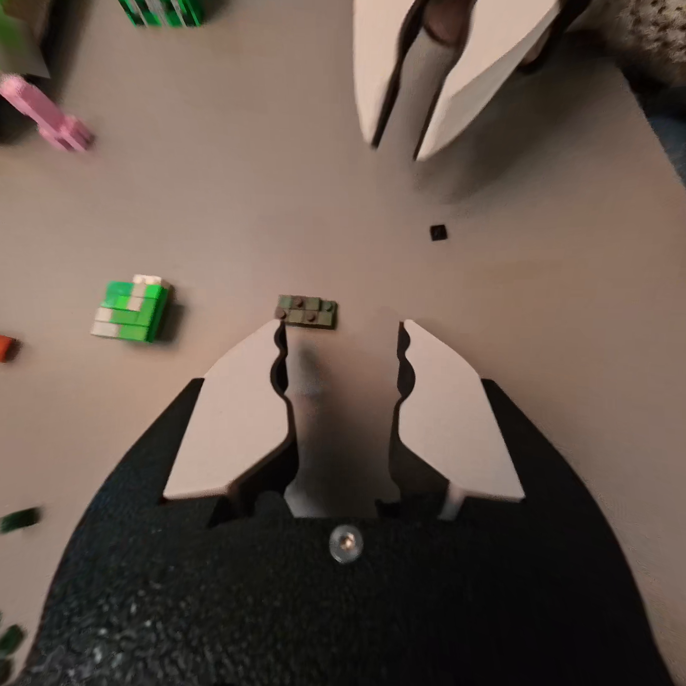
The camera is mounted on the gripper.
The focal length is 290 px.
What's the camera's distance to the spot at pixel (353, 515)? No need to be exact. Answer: 13 centimeters
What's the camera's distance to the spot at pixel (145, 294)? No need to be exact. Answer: 16 centimeters
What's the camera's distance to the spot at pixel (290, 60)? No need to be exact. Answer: 22 centimeters
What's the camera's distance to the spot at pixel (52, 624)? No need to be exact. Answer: 4 centimeters
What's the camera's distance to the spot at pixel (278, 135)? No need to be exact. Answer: 20 centimeters
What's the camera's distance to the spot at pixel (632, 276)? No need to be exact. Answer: 15 centimeters
